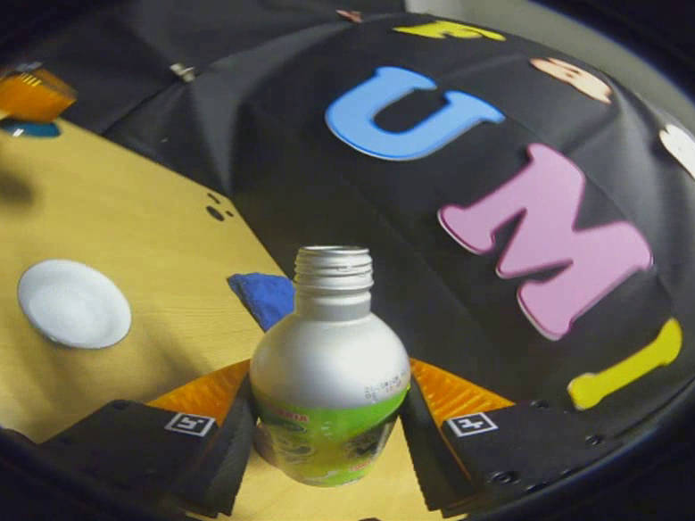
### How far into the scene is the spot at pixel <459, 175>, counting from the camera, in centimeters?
44.2 centimeters

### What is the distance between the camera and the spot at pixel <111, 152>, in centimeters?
35.1 centimeters

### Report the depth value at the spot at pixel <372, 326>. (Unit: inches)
4.1 inches

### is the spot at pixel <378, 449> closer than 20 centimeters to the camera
yes

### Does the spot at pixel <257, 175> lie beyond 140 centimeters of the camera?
no

